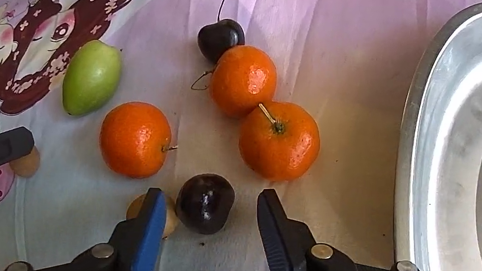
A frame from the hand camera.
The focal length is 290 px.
Looking at the front of a transparency of this image, is the dark cherry at x=207, y=196 on the left or right of the green round fruit at x=93, y=74? -> right
Cropping steadily from the right border, which object starts losing pixels first: the green round fruit at x=93, y=74 or the dark cherry at x=207, y=196? -> the dark cherry
If you rotated this photo by 180 degrees, would the green round fruit at x=93, y=74 be the higher of the two, compared with the dark cherry at x=207, y=196? -> no
